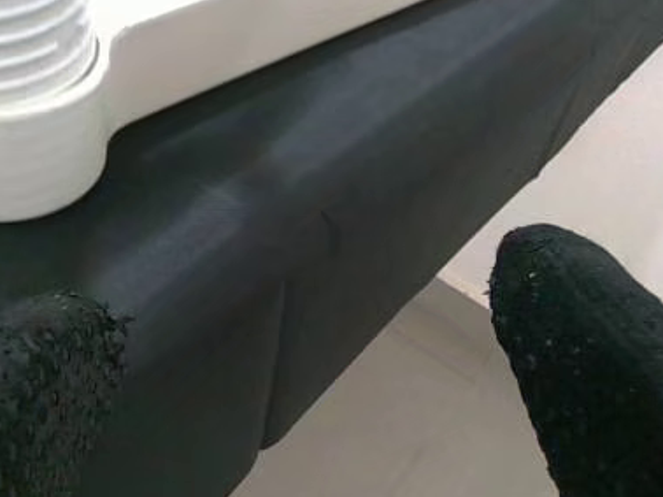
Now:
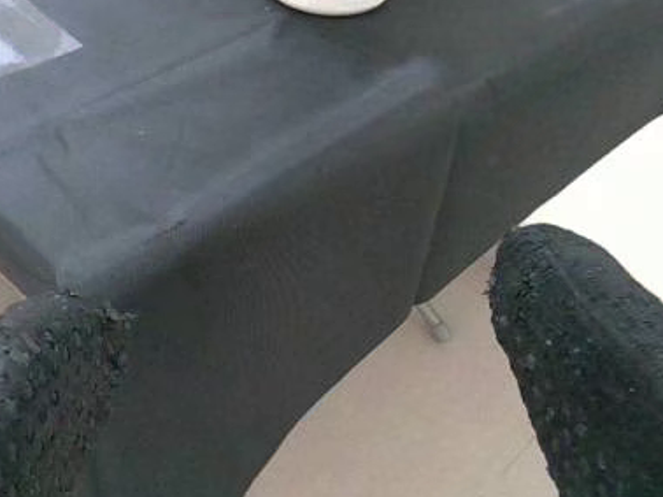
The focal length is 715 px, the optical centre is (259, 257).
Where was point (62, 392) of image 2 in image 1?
on the gripper
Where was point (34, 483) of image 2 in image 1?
on the gripper
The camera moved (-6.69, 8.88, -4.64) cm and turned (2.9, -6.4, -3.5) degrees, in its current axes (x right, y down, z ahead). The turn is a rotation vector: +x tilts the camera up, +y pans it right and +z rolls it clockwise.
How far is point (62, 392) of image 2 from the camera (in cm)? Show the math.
Same point in image 1: it moves with the camera, so can't triangulate
Depth by eye ≈ 8.1 cm
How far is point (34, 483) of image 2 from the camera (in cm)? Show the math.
Same point in image 1: it moves with the camera, so can't triangulate
Depth by eye ≈ 7.2 cm
